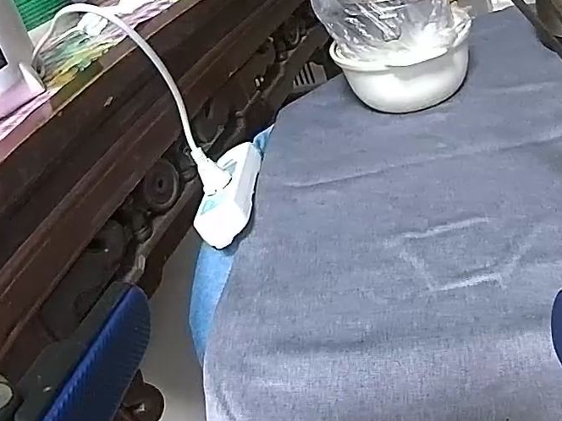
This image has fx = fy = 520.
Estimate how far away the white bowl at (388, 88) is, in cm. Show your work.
Physical span ≈ 14.9 cm
Edge pixels: (347, 81), (467, 62)
Apparent span = √((467 - 347)² + (81 - 62)²) = 121 px
Depth = focal length · physical span / apparent span = 520 · 14.9 / 121 = 64.0 cm
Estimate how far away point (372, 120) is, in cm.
63.9
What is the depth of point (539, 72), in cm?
63.0
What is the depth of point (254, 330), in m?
0.40
